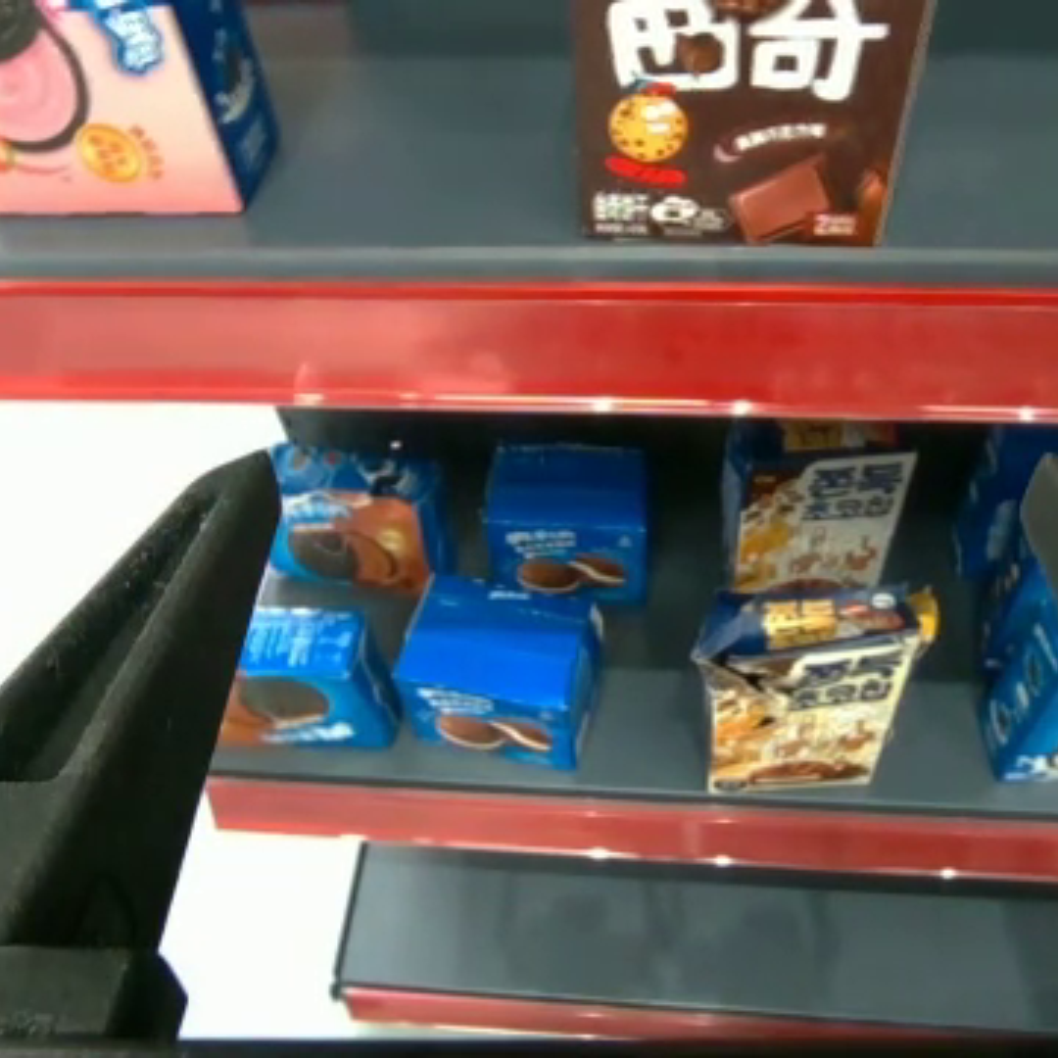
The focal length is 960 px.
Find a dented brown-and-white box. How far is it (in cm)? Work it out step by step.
Location: (815, 683)
Opposite edges: (705, 694), (905, 684)
Size in the image = √((905 − 705)² + (694 − 684)²) = 200 px
Actual size ≈ 10.7 cm
Distance from the camera = focal length × actual size ÷ size in the image = 960 × 10.7 ÷ 200 = 51.4 cm
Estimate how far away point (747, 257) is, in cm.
24.2
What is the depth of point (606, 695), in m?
0.624
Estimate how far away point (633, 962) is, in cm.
87.7
